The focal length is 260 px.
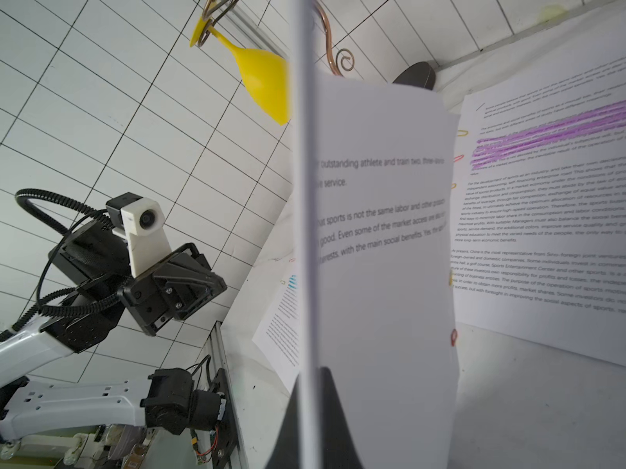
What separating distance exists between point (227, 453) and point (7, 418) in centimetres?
32.9

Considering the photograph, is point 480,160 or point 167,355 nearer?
point 480,160

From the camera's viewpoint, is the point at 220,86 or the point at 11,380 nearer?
the point at 11,380

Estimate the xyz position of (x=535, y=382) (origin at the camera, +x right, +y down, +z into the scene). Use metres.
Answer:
(0.170, 0.105, 0.201)

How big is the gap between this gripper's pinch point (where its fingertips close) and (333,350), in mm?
14

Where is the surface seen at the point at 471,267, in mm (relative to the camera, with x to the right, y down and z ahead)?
(166, 33, 276)

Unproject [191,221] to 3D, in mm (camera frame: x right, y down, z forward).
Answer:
(-348, -34, 748)

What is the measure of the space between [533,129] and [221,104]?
709mm

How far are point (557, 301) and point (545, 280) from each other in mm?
19

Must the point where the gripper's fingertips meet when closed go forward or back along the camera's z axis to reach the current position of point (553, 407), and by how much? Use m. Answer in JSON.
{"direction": "forward", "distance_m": 0.092}

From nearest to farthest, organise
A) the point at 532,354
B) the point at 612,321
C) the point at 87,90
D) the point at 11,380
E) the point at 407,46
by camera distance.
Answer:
the point at 612,321 < the point at 532,354 < the point at 11,380 < the point at 407,46 < the point at 87,90

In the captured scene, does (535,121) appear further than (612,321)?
Yes

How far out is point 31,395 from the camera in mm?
422

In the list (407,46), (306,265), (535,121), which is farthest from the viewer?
(407,46)

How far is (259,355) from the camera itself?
533 millimetres

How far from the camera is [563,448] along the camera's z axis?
17.6cm

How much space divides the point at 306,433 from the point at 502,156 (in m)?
0.350

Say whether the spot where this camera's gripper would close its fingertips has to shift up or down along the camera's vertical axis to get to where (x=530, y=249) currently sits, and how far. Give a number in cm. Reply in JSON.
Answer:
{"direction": "up", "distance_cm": 3.8}

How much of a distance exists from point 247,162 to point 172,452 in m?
0.735

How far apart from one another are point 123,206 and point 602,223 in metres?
0.434

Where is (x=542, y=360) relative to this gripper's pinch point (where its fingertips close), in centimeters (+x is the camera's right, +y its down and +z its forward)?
(17.6, 4.0, 10.8)

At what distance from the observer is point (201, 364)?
0.697 m

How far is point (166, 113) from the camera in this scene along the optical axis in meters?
0.681

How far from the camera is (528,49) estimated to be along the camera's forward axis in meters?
0.339

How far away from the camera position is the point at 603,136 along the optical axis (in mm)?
235

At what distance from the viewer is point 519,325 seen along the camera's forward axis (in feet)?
0.732

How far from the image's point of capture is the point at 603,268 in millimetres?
199
